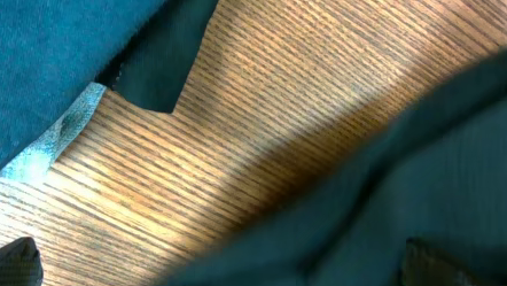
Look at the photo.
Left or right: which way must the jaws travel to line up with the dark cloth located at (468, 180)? Right
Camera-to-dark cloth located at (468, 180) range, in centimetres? 13.9 cm
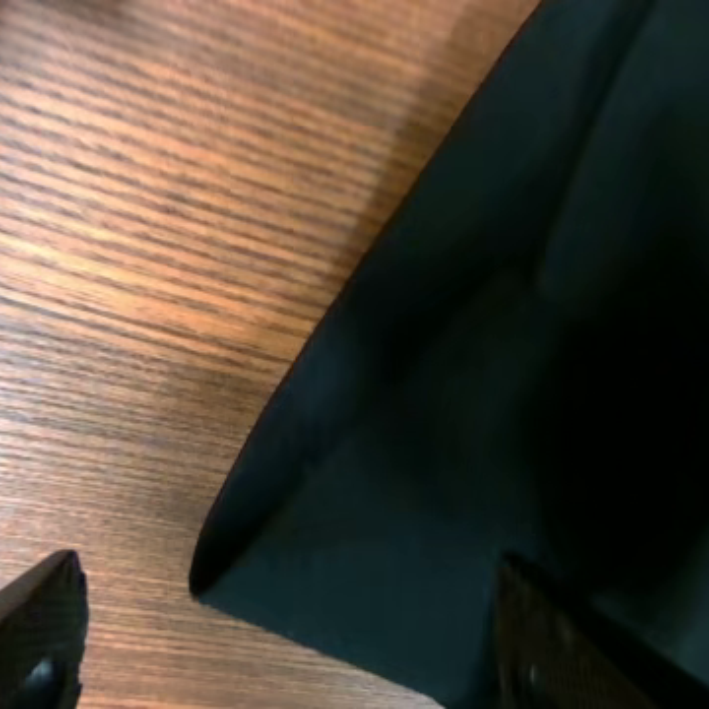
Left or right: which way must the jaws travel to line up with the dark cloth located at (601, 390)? Right
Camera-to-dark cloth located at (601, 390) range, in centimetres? 13.6 cm
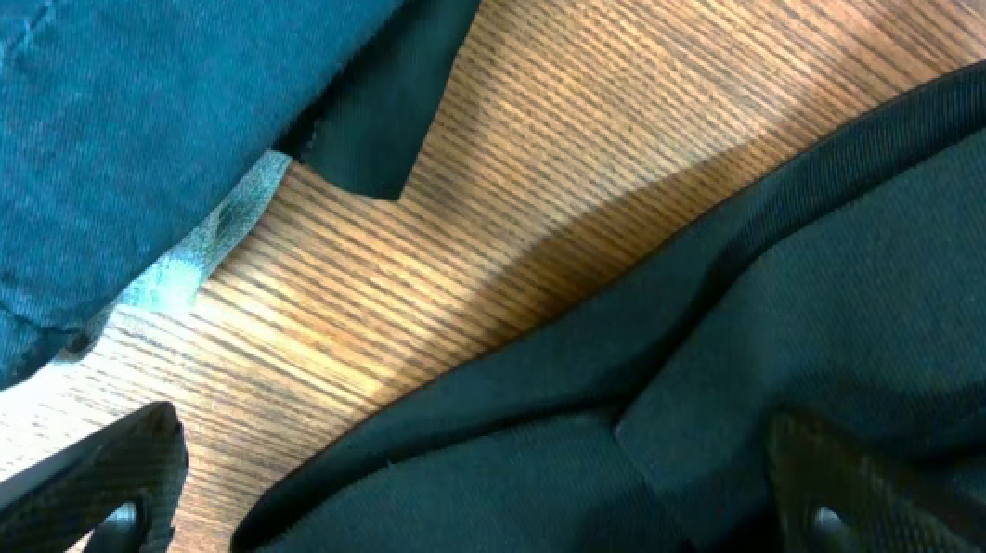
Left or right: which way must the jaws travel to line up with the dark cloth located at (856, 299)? Right
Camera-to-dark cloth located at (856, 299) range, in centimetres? 12.8 cm
